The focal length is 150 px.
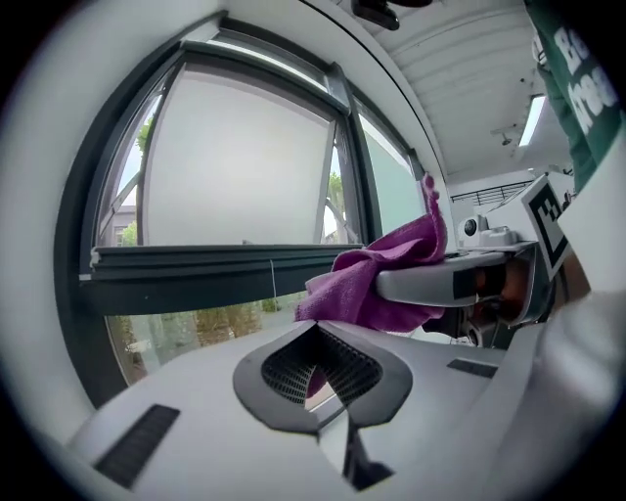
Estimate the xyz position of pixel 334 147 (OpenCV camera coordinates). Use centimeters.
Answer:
(10.5, -55.1, 69.8)

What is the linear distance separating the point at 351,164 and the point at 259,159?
39.4 cm

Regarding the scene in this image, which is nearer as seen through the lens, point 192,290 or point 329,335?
point 329,335

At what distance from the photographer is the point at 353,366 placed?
6.7 cm

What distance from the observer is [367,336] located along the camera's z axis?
77 millimetres

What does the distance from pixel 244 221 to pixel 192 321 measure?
0.387m

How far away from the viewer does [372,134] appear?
1.030 metres

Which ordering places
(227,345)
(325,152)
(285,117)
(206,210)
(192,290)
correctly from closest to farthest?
(227,345) < (192,290) < (206,210) < (285,117) < (325,152)

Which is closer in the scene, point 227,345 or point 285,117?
point 227,345

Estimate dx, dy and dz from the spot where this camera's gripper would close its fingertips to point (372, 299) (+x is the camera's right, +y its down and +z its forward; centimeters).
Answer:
(4.6, -0.7, 1.8)

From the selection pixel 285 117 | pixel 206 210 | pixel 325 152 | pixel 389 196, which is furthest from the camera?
pixel 389 196

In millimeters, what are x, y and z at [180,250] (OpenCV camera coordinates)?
(-247, 2, 218)

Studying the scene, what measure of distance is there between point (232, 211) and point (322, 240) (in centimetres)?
45.6

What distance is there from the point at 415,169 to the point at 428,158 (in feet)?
2.090

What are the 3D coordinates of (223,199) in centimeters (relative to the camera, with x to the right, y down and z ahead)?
(-33.3, -18.6, 47.8)

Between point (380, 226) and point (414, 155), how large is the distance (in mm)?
2118

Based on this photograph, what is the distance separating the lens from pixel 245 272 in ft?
0.963

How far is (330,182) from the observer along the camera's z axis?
73.7 cm

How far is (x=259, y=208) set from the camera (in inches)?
22.39

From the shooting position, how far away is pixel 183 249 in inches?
8.77

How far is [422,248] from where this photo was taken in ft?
0.377

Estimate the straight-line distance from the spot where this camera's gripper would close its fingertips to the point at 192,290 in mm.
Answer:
273

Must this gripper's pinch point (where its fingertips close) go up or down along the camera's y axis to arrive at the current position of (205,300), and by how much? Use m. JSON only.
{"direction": "down", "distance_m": 0.049}

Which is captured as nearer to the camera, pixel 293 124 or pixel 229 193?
pixel 229 193

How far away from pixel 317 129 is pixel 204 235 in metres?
0.736

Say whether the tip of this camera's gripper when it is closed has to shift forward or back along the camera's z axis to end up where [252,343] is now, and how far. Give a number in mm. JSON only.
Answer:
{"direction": "back", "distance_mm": 38}

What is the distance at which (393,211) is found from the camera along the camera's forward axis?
1080 millimetres
